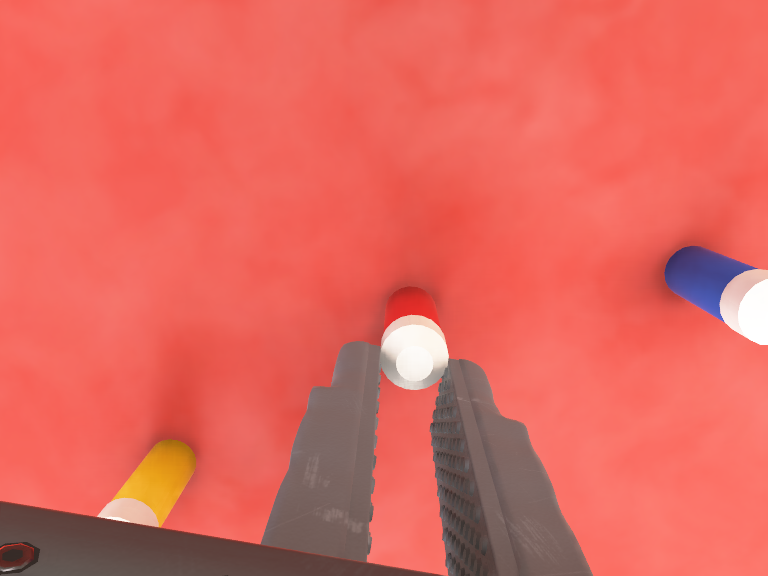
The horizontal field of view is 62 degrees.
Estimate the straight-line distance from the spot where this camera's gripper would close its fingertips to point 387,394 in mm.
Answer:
50

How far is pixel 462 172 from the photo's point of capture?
212mm

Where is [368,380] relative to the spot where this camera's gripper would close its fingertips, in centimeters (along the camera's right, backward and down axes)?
(-1.0, 3.0, -0.7)

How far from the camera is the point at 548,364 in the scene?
0.746 ft

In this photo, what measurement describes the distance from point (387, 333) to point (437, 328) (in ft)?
0.047

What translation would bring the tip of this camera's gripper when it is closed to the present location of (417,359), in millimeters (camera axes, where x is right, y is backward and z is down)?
(3, 13, -10)

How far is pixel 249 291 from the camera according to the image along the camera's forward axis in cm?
22.4

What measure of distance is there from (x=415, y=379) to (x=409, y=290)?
50 millimetres

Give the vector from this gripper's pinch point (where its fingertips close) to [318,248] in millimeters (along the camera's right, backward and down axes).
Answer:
(-29, -36, -43)

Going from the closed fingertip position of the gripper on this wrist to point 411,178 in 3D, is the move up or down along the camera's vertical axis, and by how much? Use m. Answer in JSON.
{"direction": "up", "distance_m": 0.066}

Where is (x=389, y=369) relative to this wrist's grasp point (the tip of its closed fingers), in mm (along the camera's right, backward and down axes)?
(-5, 10, -7)

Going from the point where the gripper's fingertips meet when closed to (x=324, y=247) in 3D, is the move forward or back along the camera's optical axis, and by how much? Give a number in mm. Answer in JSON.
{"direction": "forward", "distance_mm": 36}

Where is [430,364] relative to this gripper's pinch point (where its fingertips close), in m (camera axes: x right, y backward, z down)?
(0.006, 0.013, -0.009)

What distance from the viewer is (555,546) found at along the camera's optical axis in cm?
9.9

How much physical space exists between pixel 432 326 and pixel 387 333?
13 millimetres

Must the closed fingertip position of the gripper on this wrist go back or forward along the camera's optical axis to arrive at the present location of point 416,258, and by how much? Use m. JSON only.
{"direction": "forward", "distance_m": 0.036}

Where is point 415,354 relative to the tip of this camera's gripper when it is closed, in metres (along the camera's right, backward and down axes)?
(0.002, 0.014, -0.012)

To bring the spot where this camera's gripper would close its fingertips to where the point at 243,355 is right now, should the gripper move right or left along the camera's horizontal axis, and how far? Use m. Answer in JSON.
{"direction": "left", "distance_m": 0.057}

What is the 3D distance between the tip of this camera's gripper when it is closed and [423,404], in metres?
0.051

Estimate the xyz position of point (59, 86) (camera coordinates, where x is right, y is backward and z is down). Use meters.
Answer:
(-0.107, -0.208, -0.066)
